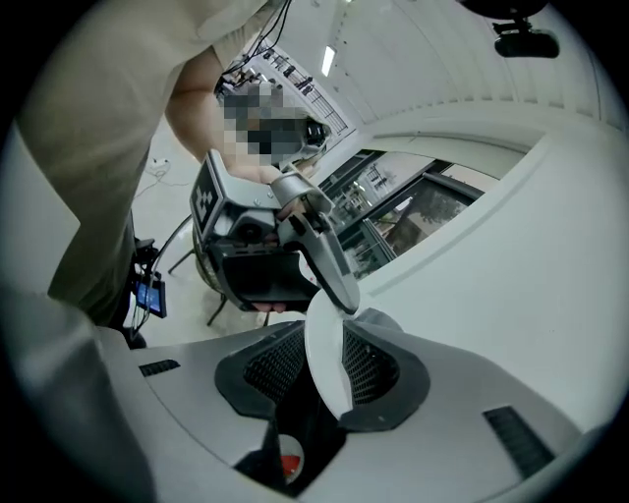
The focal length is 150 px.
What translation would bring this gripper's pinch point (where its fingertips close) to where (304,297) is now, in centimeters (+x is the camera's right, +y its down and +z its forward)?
(-1.0, -1.1, 2.9)

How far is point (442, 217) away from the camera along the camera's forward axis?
2.900 feet

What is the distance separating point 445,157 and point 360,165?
164.3 centimetres

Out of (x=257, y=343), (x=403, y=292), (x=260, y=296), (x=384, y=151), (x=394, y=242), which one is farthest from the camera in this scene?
(x=384, y=151)

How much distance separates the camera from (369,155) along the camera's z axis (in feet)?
7.800

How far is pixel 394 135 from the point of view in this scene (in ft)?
6.862

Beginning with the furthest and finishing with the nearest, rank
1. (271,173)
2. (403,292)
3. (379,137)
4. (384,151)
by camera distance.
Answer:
(379,137) > (384,151) > (403,292) > (271,173)

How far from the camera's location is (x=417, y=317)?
1.456ft

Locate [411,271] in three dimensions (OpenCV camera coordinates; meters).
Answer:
(0.369, 0.081, 0.561)

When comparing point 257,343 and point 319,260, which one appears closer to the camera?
point 257,343

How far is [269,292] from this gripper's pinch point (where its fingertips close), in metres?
0.047

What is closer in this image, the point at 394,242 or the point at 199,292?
the point at 199,292

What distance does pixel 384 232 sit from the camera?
1229mm

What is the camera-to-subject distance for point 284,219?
0.140 meters

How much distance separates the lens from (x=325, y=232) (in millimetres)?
143

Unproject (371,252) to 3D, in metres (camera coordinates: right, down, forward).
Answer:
(0.413, 0.007, 1.223)

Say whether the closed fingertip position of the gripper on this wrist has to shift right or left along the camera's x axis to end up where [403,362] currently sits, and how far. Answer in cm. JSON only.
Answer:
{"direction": "right", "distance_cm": 4.4}

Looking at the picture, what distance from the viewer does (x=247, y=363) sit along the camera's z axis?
55mm

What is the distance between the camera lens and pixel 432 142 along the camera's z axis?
1.246m

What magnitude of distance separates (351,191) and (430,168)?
1241 millimetres

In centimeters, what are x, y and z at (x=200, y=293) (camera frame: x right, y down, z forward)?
(-83.1, 28.0, 82.6)

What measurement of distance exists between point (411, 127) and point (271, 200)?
9.072ft

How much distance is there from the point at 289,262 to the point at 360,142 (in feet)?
12.551

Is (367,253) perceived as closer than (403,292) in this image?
No

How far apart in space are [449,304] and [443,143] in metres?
1.758

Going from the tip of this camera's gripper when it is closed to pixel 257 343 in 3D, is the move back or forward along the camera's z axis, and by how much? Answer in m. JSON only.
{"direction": "back", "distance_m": 0.037}

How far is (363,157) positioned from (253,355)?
3.244 m
